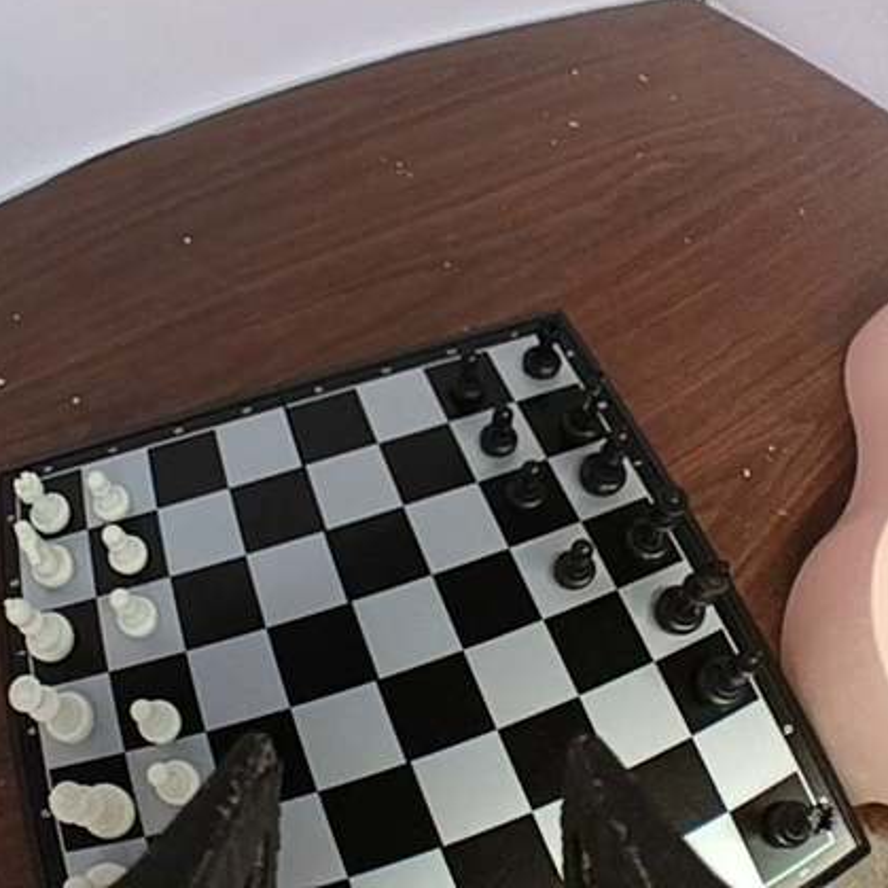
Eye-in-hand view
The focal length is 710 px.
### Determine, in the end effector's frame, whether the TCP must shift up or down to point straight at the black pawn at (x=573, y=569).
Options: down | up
down

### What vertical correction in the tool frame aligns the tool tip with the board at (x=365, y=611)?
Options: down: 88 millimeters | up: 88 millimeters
down: 88 millimeters

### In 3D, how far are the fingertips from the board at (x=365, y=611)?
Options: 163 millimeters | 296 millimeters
163 millimeters

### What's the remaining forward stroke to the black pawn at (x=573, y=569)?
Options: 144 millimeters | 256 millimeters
144 millimeters

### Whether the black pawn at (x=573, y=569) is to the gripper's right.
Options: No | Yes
Yes

